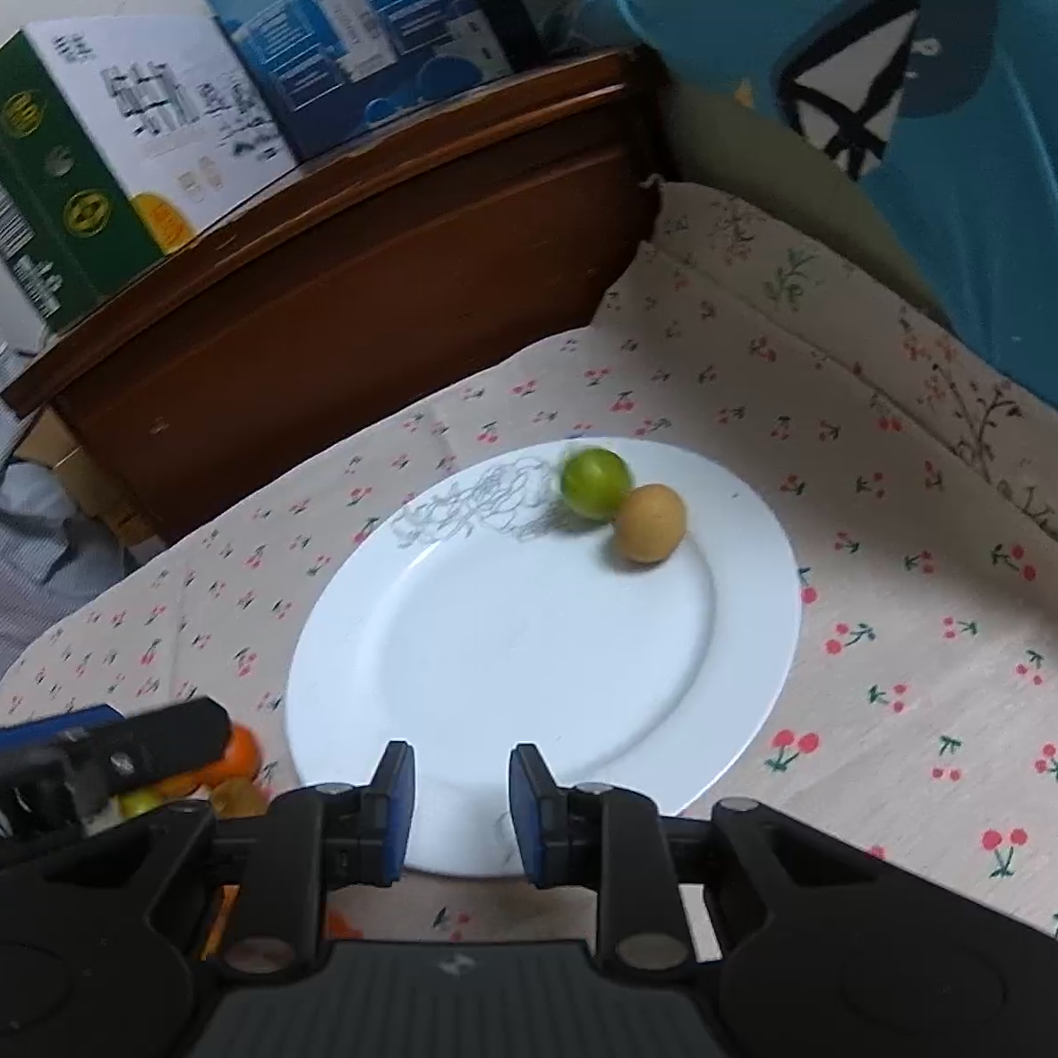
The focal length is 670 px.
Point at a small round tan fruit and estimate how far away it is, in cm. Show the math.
Location: (650, 523)
Edge pixels: (649, 484), (649, 564)
Size in pixels = 564 - 484 = 80 px
Real size ~ 3.1 cm
Depth = focal length * real size / size in pixels = 670 * 3.1 / 80 = 26.0 cm
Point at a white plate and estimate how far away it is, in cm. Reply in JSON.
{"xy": [486, 624], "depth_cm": 27.2}
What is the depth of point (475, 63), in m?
0.42
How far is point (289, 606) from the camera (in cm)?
34.3
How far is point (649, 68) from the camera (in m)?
0.28
